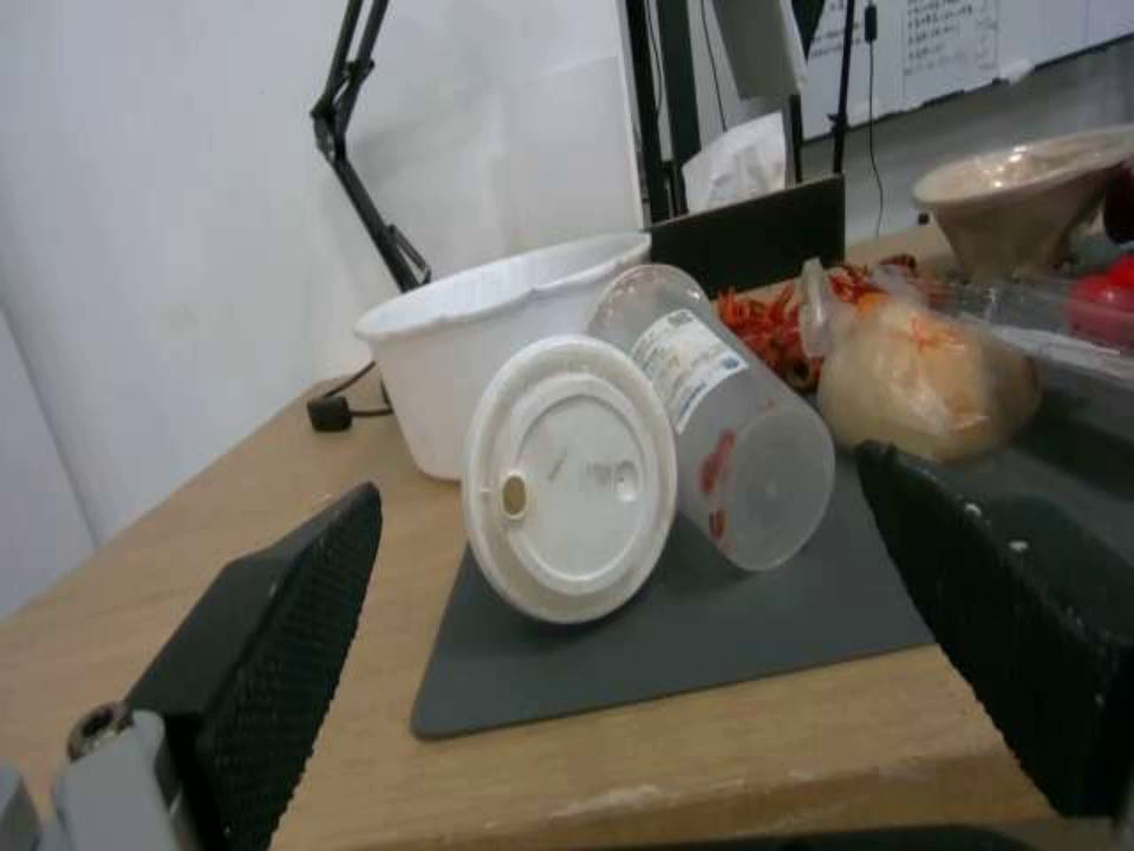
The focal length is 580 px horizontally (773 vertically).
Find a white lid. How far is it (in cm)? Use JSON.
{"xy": [568, 482], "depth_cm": 22.5}
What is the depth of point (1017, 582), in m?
0.076
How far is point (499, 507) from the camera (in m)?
0.221
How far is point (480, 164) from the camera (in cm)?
75.0
